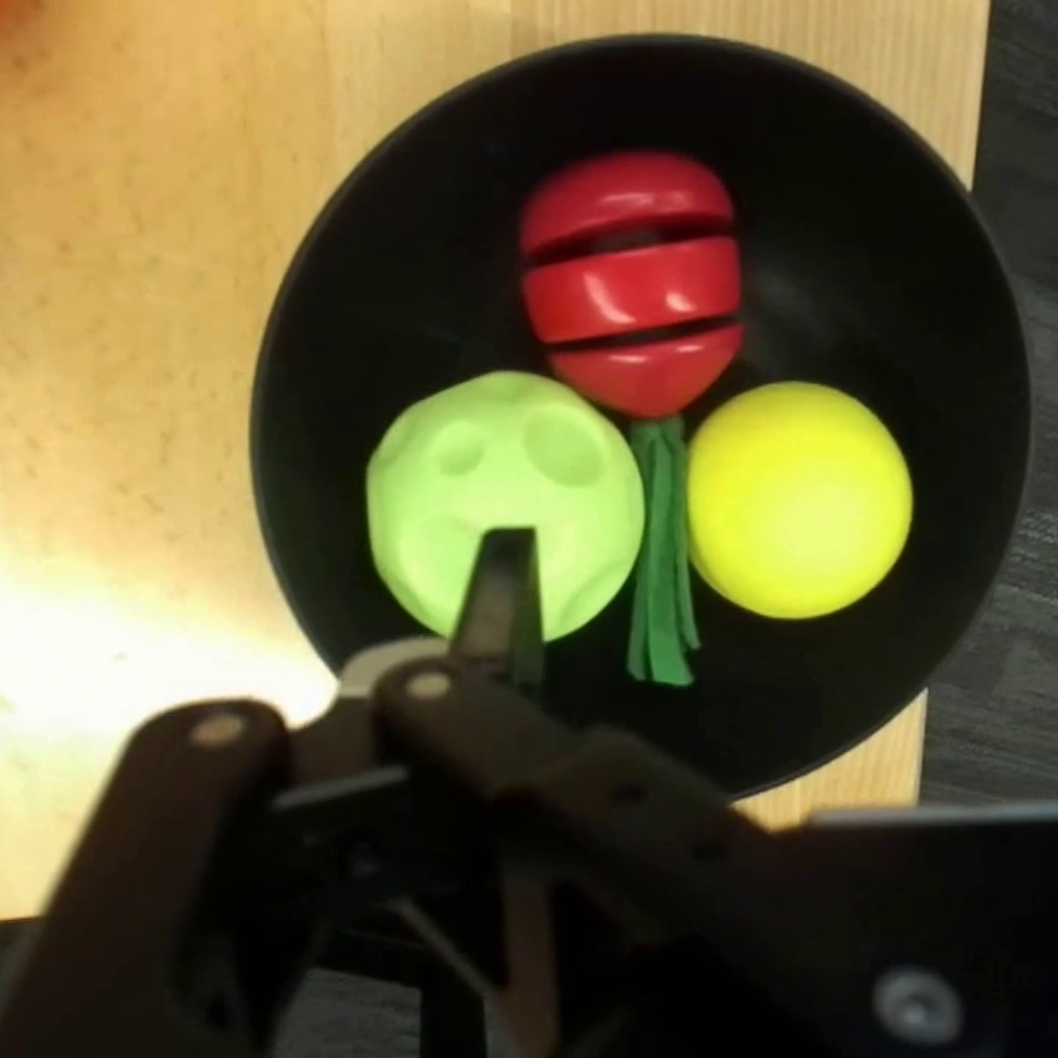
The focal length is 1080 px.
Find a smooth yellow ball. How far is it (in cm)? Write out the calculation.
Location: (795, 460)
Edge pixels: (800, 382), (800, 617)
Apparent size = 617 - 382 = 235 px
Real size ≈ 6.0 cm
Distance from the camera = focal length × real size / apparent size = 1080 × 6.0 / 235 = 27.6 cm
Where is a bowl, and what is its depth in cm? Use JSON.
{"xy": [880, 318], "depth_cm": 29.6}
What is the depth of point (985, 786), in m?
1.275
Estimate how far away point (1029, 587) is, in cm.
120.8
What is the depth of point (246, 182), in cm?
27.0
